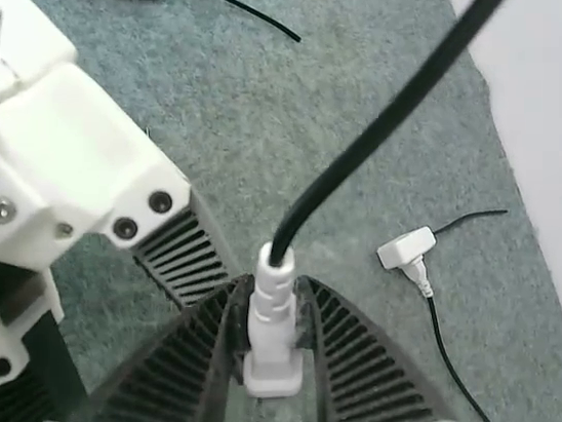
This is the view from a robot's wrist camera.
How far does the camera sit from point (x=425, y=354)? 0.398 metres.
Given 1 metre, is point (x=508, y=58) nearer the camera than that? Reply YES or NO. YES.
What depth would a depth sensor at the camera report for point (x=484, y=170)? 0.498 metres.
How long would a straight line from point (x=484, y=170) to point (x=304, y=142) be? 0.218 metres.
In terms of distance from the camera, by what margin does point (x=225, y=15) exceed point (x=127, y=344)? 0.114 metres.
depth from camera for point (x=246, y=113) 0.404 metres.
